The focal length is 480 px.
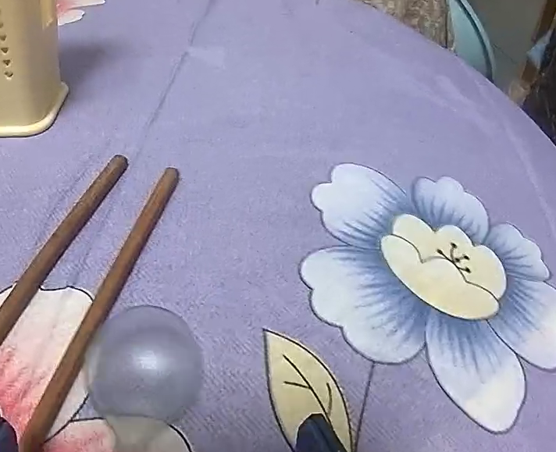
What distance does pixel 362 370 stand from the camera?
16.2cm

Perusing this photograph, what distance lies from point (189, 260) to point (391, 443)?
0.102m

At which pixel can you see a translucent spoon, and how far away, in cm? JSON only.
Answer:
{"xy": [145, 376], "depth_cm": 14.4}

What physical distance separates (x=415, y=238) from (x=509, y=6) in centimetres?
109.2

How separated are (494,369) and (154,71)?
262 mm

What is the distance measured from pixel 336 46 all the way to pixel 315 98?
0.109 meters

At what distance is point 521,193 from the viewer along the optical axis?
0.273 metres

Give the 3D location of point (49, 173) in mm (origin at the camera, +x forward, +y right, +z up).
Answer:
(210, -107, 28)

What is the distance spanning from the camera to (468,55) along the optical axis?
3.114 ft

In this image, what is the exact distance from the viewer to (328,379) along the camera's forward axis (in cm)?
15.7

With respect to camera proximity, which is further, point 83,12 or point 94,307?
point 83,12

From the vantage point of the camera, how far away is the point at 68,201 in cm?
19.8

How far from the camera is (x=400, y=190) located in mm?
245

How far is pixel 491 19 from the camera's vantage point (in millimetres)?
1085

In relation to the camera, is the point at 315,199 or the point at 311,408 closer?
the point at 311,408

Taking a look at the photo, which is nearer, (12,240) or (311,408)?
(311,408)

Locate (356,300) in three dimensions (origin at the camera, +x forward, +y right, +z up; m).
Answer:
(0.185, 0.031, -0.028)

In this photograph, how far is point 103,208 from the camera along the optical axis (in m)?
0.198
